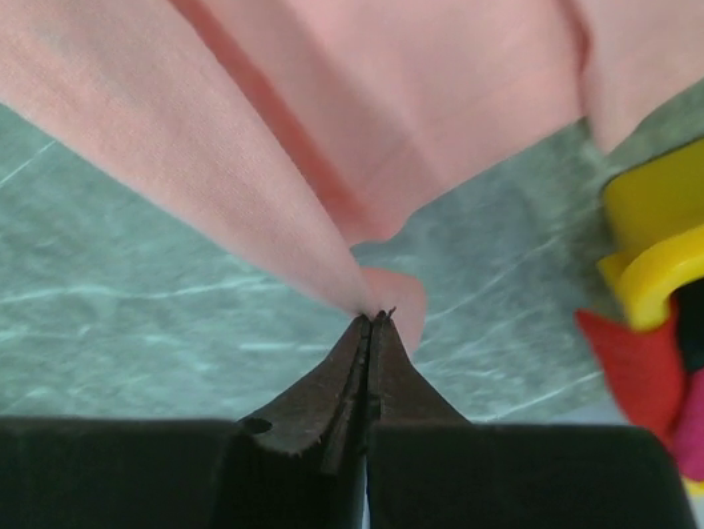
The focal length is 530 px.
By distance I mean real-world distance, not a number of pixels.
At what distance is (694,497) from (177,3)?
0.384m

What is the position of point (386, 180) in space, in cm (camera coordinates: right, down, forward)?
(1.4, -3.2, 20.0)

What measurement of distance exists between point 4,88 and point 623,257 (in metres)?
0.222

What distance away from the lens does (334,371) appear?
0.102m

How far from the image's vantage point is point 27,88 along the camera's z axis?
0.160 metres

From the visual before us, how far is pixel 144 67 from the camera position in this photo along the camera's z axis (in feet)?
0.513

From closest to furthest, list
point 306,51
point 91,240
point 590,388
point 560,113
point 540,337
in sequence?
point 306,51 → point 560,113 → point 91,240 → point 540,337 → point 590,388

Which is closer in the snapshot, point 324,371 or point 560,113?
point 324,371

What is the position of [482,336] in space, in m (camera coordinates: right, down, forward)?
(0.070, 0.039, 0.277)

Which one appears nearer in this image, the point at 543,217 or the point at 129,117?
the point at 129,117

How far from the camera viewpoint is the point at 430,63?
168mm

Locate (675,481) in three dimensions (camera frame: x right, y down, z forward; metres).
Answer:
(0.020, 0.013, 0.030)

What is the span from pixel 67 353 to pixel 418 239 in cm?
17.6

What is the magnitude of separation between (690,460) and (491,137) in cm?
17.9

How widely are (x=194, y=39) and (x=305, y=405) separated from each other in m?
0.120

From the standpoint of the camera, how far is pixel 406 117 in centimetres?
18.1

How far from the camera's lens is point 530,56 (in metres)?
0.168

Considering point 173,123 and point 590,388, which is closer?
point 173,123

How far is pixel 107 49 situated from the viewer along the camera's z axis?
0.502ft

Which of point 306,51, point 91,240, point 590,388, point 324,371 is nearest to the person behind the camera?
point 324,371

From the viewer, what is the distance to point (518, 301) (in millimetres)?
259

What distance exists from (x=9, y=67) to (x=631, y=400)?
254 millimetres

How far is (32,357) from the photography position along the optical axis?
0.844 feet
